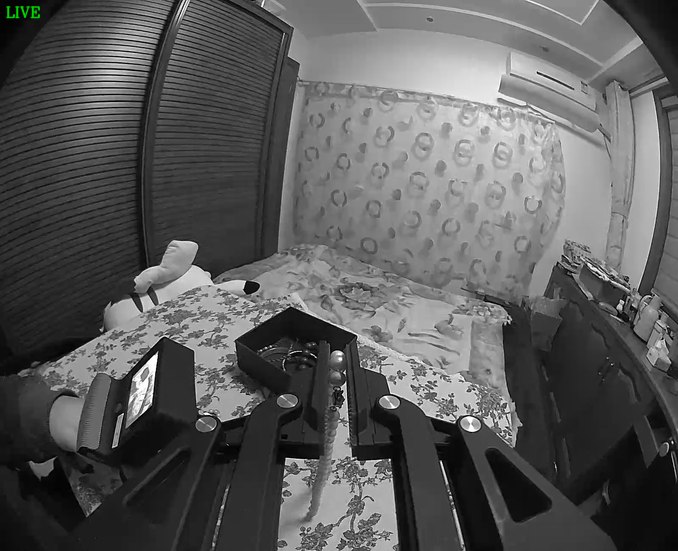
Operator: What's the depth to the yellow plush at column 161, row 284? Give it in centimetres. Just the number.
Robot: 67
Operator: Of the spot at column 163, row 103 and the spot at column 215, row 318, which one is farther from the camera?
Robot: spot at column 163, row 103
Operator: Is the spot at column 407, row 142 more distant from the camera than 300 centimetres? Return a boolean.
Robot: false
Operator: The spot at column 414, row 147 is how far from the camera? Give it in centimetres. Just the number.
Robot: 178
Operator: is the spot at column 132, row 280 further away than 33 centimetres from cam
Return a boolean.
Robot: true
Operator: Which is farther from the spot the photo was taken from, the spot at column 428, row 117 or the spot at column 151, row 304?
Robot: spot at column 428, row 117
